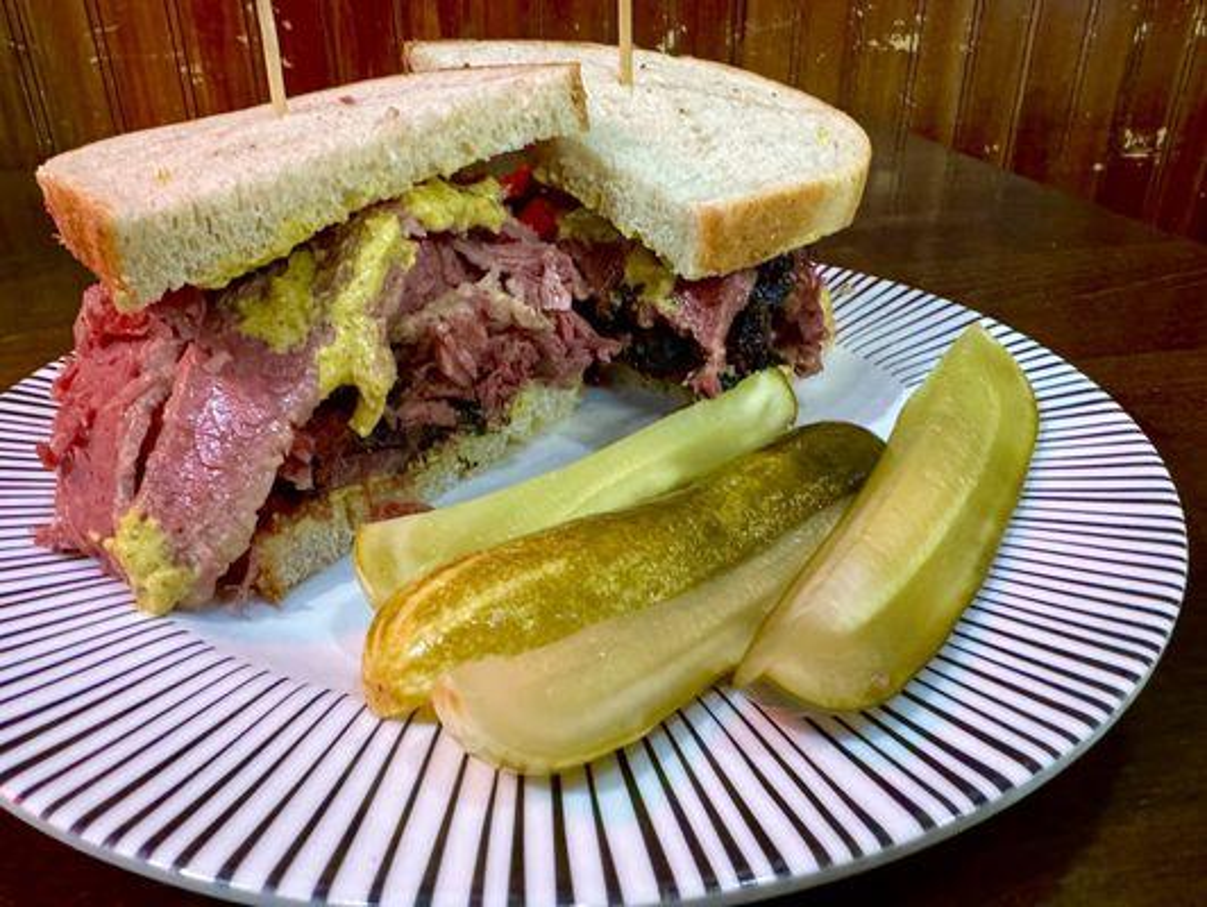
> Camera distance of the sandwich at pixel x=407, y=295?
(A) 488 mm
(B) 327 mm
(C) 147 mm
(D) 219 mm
(B) 327 mm
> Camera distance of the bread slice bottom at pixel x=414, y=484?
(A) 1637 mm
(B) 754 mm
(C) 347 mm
(C) 347 mm
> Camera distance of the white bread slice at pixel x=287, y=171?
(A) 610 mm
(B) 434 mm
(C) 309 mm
(C) 309 mm
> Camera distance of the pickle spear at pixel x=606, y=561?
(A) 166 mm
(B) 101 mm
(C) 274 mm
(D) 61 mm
(C) 274 mm
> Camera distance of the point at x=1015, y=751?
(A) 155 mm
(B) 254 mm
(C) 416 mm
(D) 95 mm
(B) 254 mm
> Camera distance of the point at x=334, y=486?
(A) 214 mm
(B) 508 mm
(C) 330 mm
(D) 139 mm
(C) 330 mm
